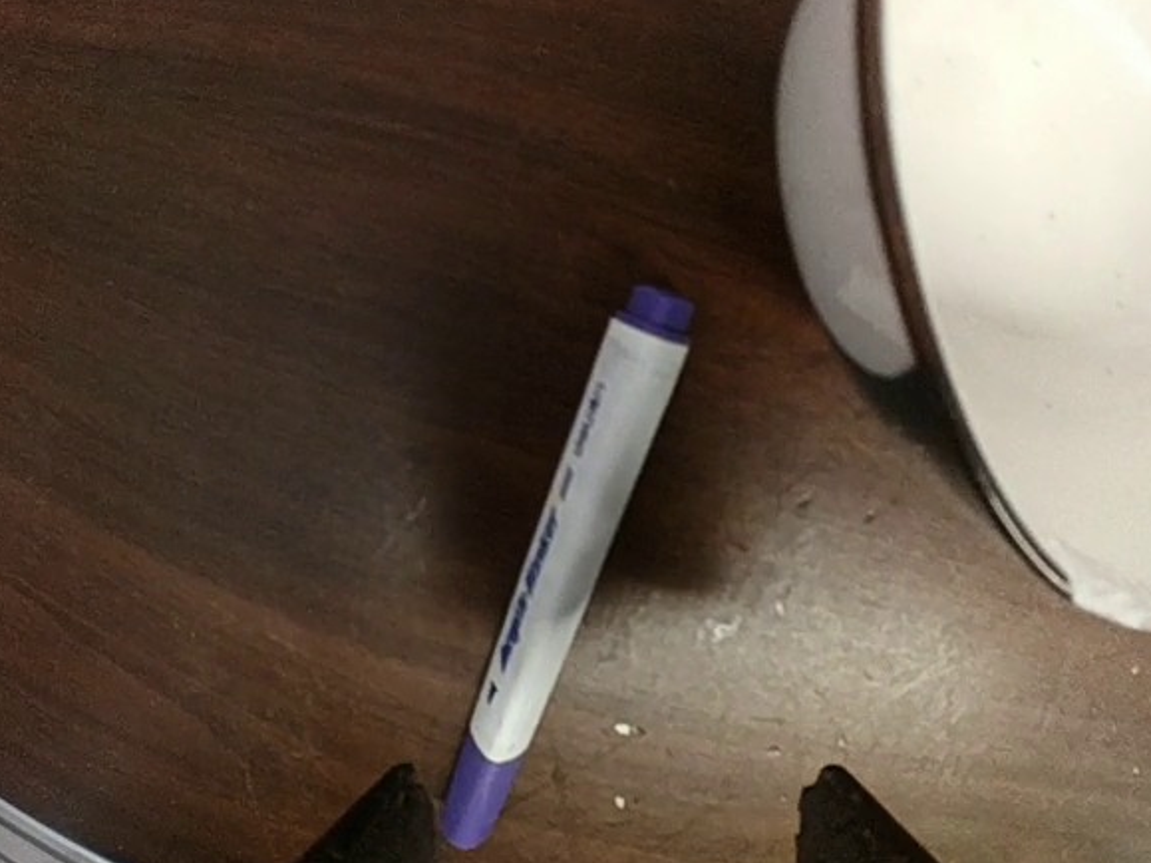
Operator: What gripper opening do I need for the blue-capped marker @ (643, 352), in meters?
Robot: 0.013 m.
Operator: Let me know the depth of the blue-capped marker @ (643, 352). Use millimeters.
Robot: 106 mm.
